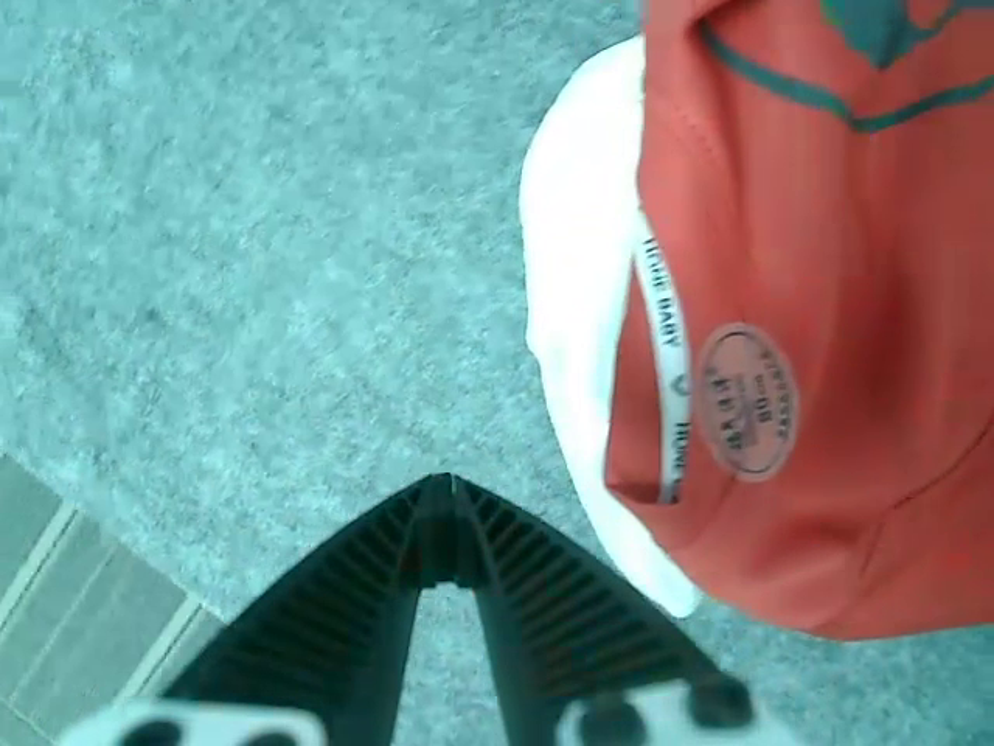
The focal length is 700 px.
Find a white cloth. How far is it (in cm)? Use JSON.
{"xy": [578, 297], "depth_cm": 19.5}
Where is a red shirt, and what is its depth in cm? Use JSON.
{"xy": [808, 233], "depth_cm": 16.4}
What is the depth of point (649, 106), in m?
0.16
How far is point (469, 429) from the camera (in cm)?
23.1
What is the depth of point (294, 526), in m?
0.24
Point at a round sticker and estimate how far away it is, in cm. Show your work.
Position in the image: (754, 401)
Endpoints: (745, 325), (745, 481)
Span in pixels = 481 - 325 = 156 px
Physical span ~ 3.6 cm
Depth = focal length * physical span / span in pixels = 700 * 3.6 / 156 = 16.2 cm
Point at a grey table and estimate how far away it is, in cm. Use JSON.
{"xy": [266, 233], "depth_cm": 23.1}
